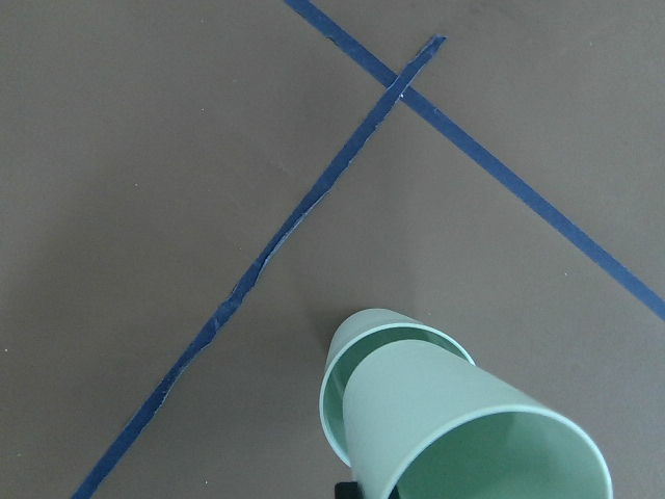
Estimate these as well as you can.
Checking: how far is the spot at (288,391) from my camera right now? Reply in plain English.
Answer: The spot at (288,391) is at a depth of 11.9 in.
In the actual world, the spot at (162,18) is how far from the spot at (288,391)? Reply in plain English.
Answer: The spot at (288,391) lies at a distance from the spot at (162,18) of about 9.2 in.
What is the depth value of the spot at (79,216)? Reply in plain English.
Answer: The z-distance from the camera to the spot at (79,216) is 11.2 in.
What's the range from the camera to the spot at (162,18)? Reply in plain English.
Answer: The estimated depth of the spot at (162,18) from the camera is 10.9 in.
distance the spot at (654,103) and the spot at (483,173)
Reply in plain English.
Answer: Going straight from the spot at (654,103) to the spot at (483,173) covers 4.6 in.
